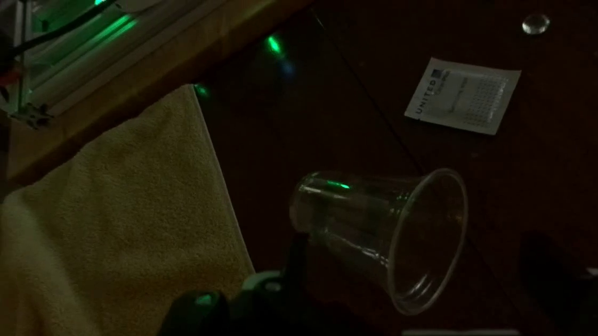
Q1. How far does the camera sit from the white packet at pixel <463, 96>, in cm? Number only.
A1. 32.5

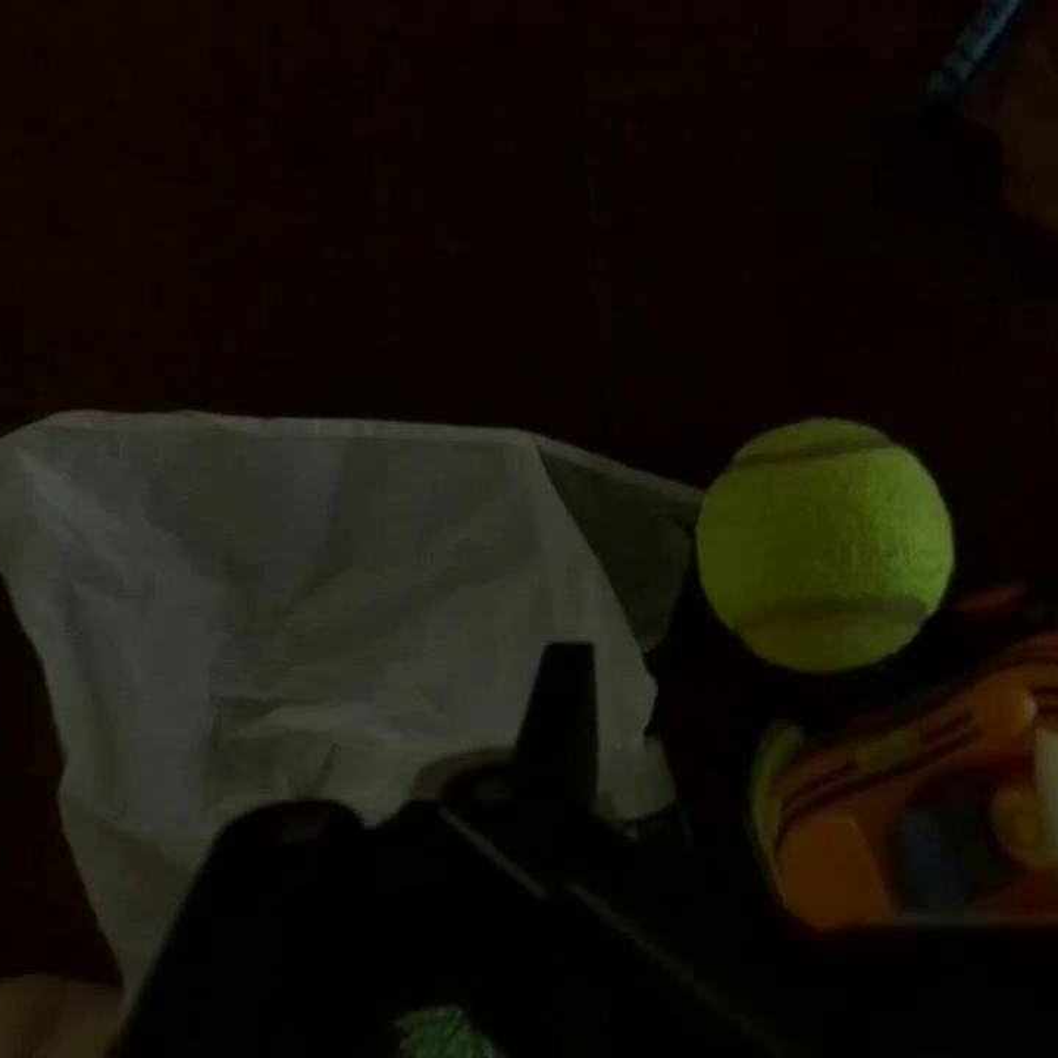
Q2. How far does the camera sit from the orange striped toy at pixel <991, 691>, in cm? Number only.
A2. 26.5

